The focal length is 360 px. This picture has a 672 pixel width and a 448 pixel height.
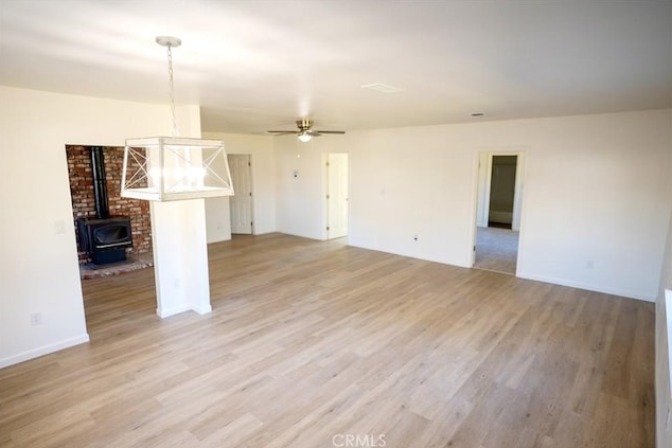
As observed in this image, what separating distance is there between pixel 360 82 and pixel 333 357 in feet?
8.16

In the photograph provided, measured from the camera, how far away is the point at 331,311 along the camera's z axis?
14.6ft

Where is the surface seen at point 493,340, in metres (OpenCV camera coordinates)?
(1.64, 1.21, 3.74)

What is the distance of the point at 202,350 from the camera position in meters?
3.55

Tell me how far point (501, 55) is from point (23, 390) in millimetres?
4360

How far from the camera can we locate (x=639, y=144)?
458cm

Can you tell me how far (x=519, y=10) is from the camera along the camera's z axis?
157 centimetres

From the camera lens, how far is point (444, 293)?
5054mm

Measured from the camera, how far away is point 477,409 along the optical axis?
8.85 ft

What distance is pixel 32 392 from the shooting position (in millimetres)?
2907

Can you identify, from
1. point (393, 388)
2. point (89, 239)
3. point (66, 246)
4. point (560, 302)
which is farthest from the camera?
point (89, 239)

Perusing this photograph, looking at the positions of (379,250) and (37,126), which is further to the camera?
(379,250)

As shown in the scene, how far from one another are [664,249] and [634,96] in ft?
7.20

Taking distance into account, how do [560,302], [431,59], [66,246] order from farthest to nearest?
[560,302], [66,246], [431,59]

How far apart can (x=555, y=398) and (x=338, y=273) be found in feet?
11.9

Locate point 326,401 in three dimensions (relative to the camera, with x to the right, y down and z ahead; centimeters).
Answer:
(-7, 138, 278)

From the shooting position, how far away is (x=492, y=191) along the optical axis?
11.0 metres

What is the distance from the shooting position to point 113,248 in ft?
21.1

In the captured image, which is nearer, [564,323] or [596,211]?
[564,323]

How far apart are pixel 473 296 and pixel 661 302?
77.1 inches

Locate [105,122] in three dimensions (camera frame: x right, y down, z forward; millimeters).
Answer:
(-2342, -1034, 3657)

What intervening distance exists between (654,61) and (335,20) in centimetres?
217

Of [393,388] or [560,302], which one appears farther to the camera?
[560,302]
